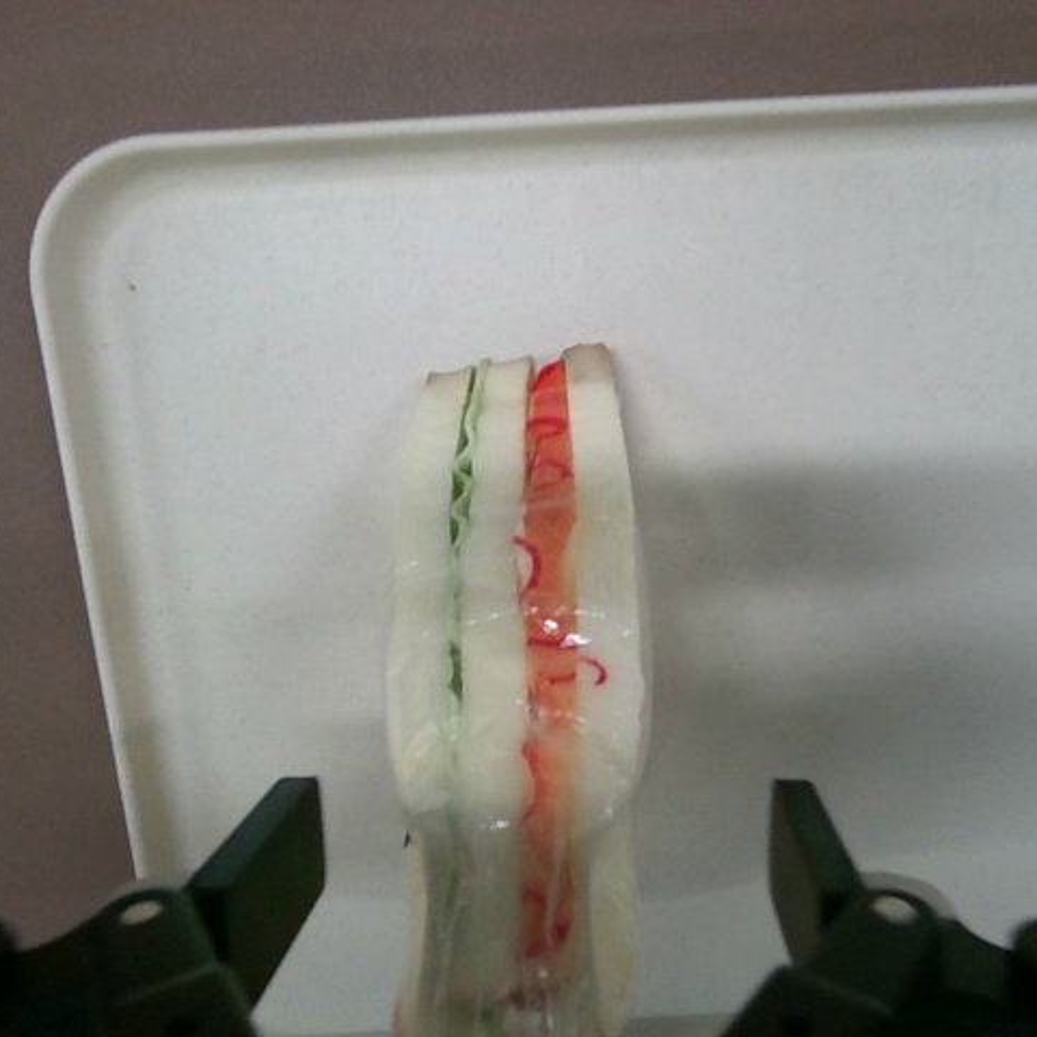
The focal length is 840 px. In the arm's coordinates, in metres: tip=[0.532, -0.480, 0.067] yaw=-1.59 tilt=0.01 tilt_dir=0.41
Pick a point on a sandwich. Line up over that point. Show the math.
Sandwich: pixel (519, 690)
Where the gripper would land: (552, 798)
Offset right in the picture: about -0.004 m
Offset up in the picture: about 0.025 m
Picture right, in the arm's axes = (cos(yaw), sin(yaw)) = (cos(-1.59), sin(-1.59)) = (-0.019, -1.000)
Picture up, in the arm's axes = (-sin(yaw), cos(yaw)) = (1.000, -0.019)
Move = offset right * picture right + offset up * picture up = -0.004 * (-0.019, -1.000) + 0.025 * (1.000, -0.019) = (0.025, 0.004) m
Goal = tip + move = (0.532, -0.480) + (0.025, 0.004) = (0.557, -0.476) m
Distance to move = sqrt(0.025^2 + 0.004^2) = 0.025 m
Lined up before moving (within 0.02 m)? 0.025 >= 0.02, so no
